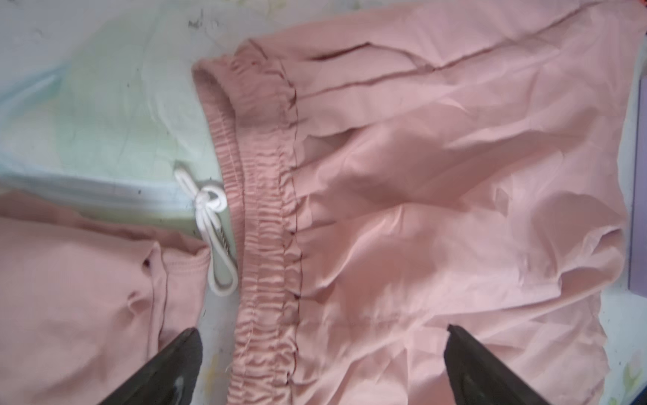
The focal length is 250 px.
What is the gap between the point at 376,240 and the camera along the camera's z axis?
19.0 centimetres

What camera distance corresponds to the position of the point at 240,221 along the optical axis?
0.19 m

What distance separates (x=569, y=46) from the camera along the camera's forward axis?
0.27m

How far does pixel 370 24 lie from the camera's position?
0.20 meters

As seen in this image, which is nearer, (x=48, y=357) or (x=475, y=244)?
(x=48, y=357)

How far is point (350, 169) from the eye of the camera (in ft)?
0.69

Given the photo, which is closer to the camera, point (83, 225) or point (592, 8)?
point (83, 225)

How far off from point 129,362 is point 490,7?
0.39m

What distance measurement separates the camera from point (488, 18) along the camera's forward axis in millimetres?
232

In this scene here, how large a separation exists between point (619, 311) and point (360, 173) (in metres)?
0.50

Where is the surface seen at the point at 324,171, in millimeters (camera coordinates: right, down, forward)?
(0, -23, 197)

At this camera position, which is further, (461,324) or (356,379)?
(461,324)

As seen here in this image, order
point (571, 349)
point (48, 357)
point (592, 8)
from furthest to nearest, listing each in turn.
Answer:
point (571, 349)
point (592, 8)
point (48, 357)

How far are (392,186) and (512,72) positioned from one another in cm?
17.6

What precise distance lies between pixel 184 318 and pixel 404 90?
0.771 ft

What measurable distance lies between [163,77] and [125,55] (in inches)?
0.97

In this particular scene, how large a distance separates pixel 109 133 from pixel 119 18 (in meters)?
0.07

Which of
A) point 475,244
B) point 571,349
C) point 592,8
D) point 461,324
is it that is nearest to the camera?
point 475,244

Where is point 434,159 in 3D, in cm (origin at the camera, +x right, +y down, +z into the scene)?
(10.4, -3.8, 23.4)

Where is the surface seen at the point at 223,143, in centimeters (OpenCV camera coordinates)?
(-7.3, -4.1, 18.4)

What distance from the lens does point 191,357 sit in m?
0.09

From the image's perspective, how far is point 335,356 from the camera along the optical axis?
0.17m

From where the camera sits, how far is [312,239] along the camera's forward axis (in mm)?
186
